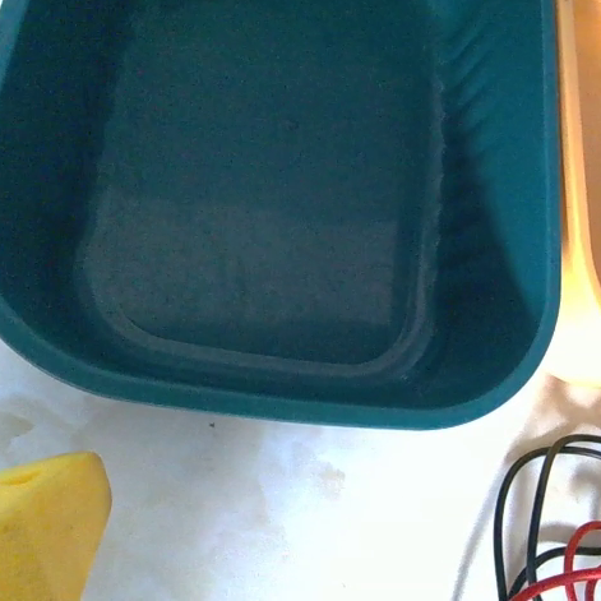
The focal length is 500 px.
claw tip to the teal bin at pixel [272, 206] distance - 5 in.
